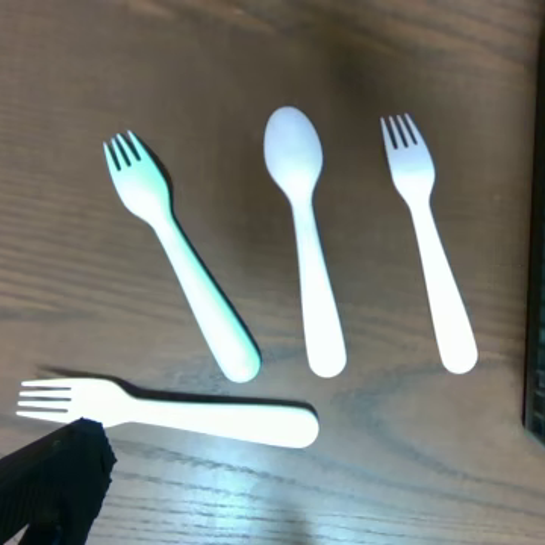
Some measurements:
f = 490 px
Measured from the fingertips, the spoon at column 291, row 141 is 22 cm away.
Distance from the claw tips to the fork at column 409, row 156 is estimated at 23 cm.
